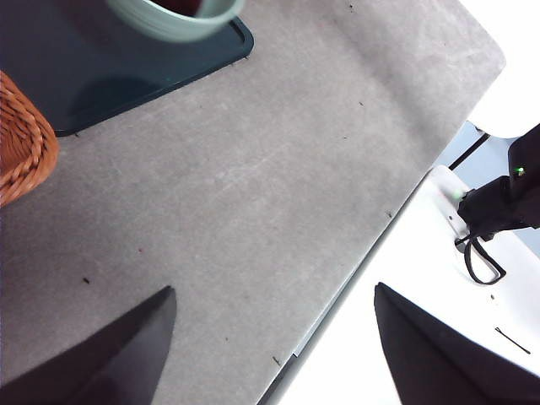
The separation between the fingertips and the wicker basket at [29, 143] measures 20.5 centimeters.
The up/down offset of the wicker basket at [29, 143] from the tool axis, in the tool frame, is 2.2 centimeters up.
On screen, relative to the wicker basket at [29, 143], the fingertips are lower.
